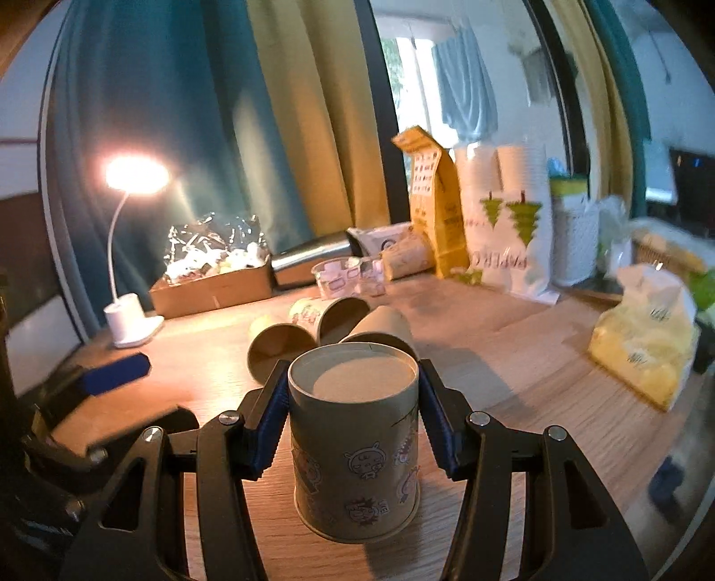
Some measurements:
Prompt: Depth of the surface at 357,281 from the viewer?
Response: approximately 36.7 centimeters

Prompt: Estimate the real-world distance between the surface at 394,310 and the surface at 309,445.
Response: approximately 19.1 centimeters

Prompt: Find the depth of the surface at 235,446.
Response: approximately 6.9 centimeters

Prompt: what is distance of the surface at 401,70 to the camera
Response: approximately 178.8 centimeters

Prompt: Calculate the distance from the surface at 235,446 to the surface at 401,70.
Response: approximately 266.6 centimeters

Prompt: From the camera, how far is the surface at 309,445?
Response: approximately 9.2 centimeters

